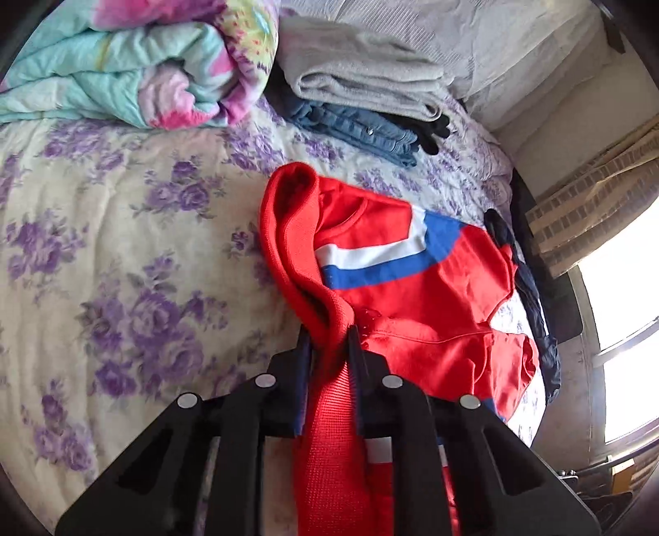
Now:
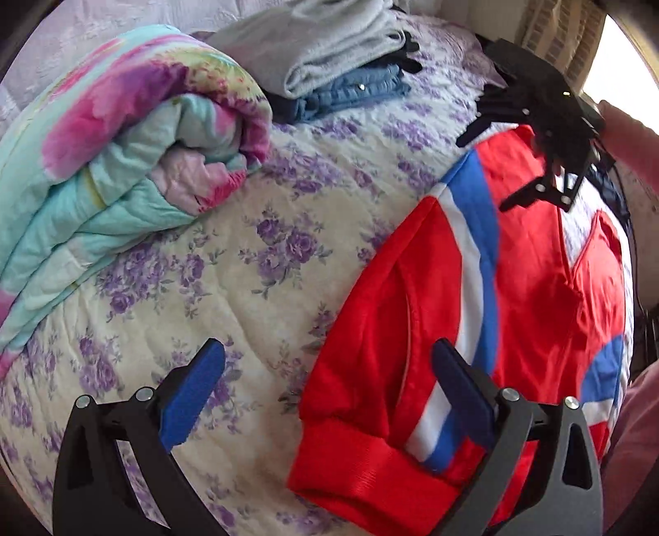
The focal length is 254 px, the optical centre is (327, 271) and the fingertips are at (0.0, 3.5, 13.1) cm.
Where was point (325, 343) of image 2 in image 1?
[152, 288]
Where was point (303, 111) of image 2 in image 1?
[302, 116]
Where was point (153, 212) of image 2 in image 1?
[122, 98]
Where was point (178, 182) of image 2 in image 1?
[154, 89]
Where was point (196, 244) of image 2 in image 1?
[129, 146]
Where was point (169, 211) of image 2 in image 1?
[132, 106]
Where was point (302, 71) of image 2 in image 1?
[324, 79]
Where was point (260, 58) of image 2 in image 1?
[303, 49]
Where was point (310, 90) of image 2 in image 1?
[320, 102]
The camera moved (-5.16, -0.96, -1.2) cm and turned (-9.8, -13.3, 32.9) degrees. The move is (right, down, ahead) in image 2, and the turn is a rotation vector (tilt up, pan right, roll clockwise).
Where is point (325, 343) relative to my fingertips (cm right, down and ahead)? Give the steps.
Match in image 1: (152, 288)
Lens distortion: too large to triangulate
Depth by eye ≈ 12.6 cm
Right of the camera = (x - centre x) × depth / focal length = (325 - 327) × 12.6 / 254 = -0.1 cm
Down from the camera = (y - centre y) × depth / focal length = (343 - 271) × 12.6 / 254 = 3.6 cm
Offset = (right, down, depth) - fingertips = (-0.1, 3.6, 12.6) - (0.0, 3.5, 13.1) = (-0.1, 0.1, -0.5) cm
Is that point where the fingertips would close? yes
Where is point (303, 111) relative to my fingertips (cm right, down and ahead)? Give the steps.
Match in image 1: (302, 116)
Lens distortion: too large to triangulate
Depth by eye ≈ 24.1 cm
Right of the camera ≈ -2.7 cm
Down from the camera ≈ -17.7 cm
Offset = (right, down, depth) - fingertips = (-2.7, -17.7, 24.1) - (0.0, 3.5, 13.1) = (-2.7, -21.2, 11.0) cm
Is that point where the fingertips would close? no
